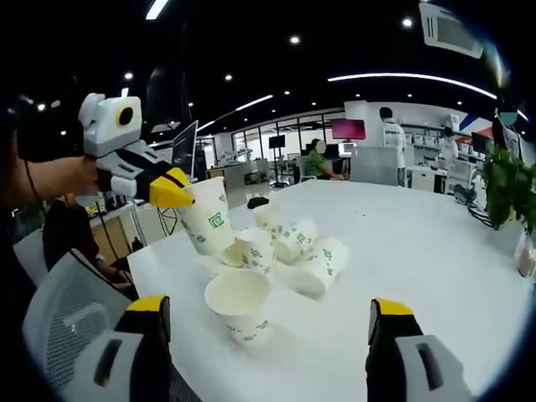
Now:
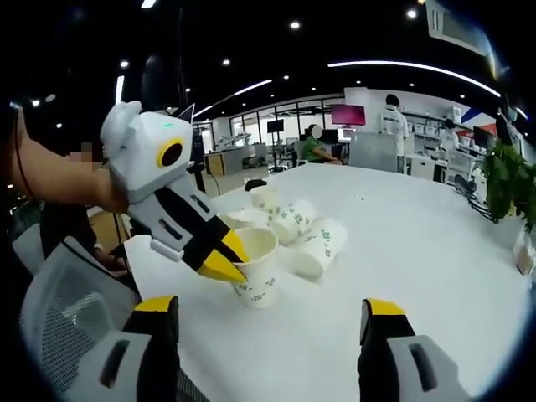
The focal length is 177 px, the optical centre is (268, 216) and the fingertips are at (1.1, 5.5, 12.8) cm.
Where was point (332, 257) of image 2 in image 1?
[333, 275]
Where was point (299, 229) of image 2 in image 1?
[301, 248]
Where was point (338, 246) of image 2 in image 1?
[340, 264]
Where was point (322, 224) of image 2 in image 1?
[323, 243]
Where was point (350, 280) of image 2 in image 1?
[352, 296]
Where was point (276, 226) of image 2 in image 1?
[279, 246]
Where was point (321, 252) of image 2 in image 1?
[323, 271]
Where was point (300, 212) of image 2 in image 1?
[302, 231]
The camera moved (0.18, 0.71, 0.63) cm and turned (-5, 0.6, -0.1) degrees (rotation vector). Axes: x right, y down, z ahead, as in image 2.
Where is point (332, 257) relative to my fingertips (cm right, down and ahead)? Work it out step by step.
Match in image 1: (333, 275)
Lens distortion: small
With the camera's turn undone = (333, 275) rotated by (5, -0.6, 0.1) degrees = (329, 258)
Disparity in x = 329 - 332 = -3 px, too small to triangulate
Depth ≈ 24.1 cm
Right of the camera ≈ 9.2 cm
Down from the camera ≈ 6.0 cm
From the fingertips = (right, down, depth) - fingertips = (9.2, 6.0, 24.1) - (1.1, 5.5, 12.8) = (8.1, 0.5, 11.3) cm
If I closed now, would that point be between the fingertips? no
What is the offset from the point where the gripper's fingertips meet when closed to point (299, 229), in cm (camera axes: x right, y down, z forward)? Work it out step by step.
Match in image 1: (301, 248)
Lens distortion: small
With the camera's turn undone = (301, 248) rotated by (5, -0.6, 0.1) degrees = (299, 232)
Disparity in y = 232 - 229 = 3 px, too small to triangulate
Depth ≈ 33.6 cm
Right of the camera = (x - centre x) * depth / focal length = (299 - 268) * 33.6 / 177 = 5.9 cm
Down from the camera = (y - centre y) * depth / focal length = (229 - 216) * 33.6 / 177 = 2.5 cm
From the fingertips = (right, down, depth) - fingertips = (5.9, 2.5, 33.6) - (1.1, 5.5, 12.8) = (4.8, -3.0, 20.8) cm
If I closed now, would that point be between the fingertips? no
